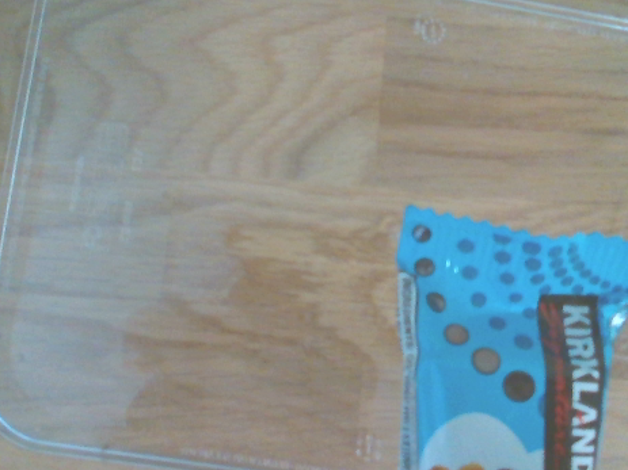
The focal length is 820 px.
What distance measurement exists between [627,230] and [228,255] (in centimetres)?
12.0

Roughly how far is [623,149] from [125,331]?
15.8 cm

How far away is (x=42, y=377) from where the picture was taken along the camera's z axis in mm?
234

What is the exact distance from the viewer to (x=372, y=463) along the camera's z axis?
0.244m

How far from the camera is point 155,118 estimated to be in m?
0.238

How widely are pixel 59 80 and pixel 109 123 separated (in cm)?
1.9

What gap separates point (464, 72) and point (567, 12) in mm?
37

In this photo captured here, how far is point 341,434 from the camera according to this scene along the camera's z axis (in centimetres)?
24.3

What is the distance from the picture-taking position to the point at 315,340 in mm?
243

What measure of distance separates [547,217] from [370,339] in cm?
6.5

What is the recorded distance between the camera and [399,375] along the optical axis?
245 mm

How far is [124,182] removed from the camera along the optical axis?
23.7 centimetres

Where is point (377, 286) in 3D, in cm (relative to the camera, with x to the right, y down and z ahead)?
(1.9, 1.5, 24.5)

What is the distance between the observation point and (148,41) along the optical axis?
238 millimetres

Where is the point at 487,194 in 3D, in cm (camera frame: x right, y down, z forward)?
(5.2, -1.2, 24.8)

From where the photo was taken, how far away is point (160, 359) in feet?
0.780

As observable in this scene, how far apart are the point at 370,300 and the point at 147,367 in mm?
68

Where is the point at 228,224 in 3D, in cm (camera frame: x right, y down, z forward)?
(-2.5, -0.3, 24.0)
